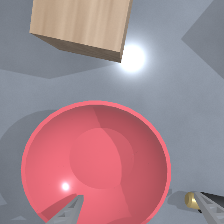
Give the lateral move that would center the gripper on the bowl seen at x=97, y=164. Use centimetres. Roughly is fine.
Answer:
Left: 4 centimetres
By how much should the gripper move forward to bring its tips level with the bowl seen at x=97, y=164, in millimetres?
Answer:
Approx. 13 millimetres
